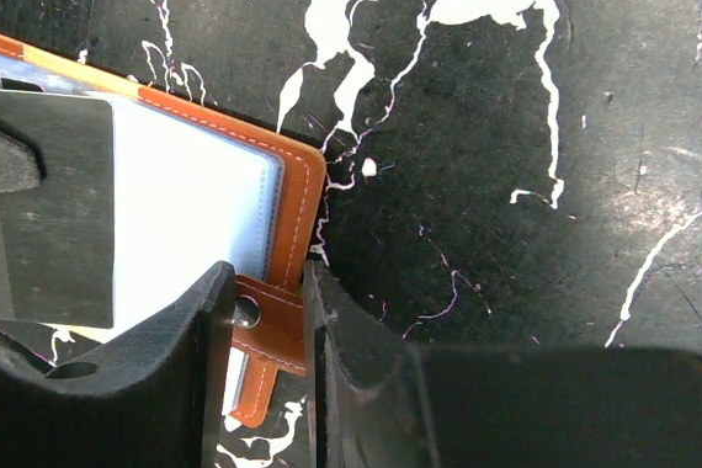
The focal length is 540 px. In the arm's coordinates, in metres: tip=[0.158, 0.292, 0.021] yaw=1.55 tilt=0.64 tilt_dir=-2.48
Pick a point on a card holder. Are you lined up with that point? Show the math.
Card holder: pixel (269, 342)
Going straight down, the gripper lands at: (266, 273)
Offset right in the image ≈ 0.004 m
Offset up in the image ≈ -0.017 m
Image right, in the arm's axes = (cos(yaw), sin(yaw)) = (cos(1.55), sin(1.55)) = (0.021, 1.000)
Image up, in the arm's axes = (-sin(yaw), cos(yaw)) = (-1.000, 0.021)
Move = offset right * image right + offset up * image up = 0.004 * (0.021, 1.000) + (-0.017) * (-1.000, 0.021) = (0.017, 0.004) m
Target = tip + move = (0.158, 0.292) + (0.017, 0.004) = (0.175, 0.296) m
Length of the move = sqrt(0.017^2 + 0.004^2) = 0.017 m
Lined up (within 0.02 m)? 0.017 < 0.02, so yes
